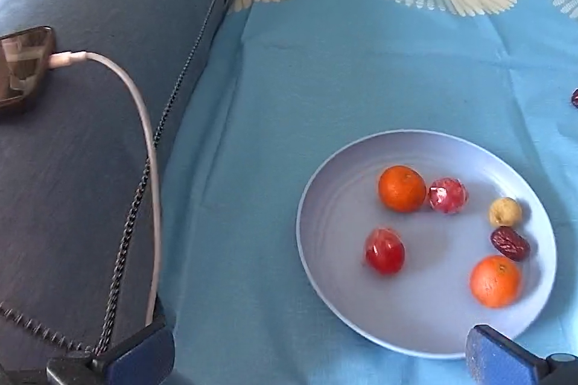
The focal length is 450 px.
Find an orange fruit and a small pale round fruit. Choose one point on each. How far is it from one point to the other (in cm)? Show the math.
Orange fruit: pixel (495, 278), depth ≈ 29.3 cm
Small pale round fruit: pixel (505, 210), depth ≈ 33.5 cm
Difference in the image plane ≈ 5.4 cm
Depth difference = 33.5 − 29.3 = 4.2 cm
Straight-line distance = √(difference in the image plane² + depth difference²) = √(5.4² + 4.2²) = 6.8 cm
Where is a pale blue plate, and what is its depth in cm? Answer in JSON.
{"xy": [421, 311], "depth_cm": 30.4}
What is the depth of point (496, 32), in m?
0.510
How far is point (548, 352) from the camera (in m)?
0.289
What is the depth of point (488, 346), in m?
0.121
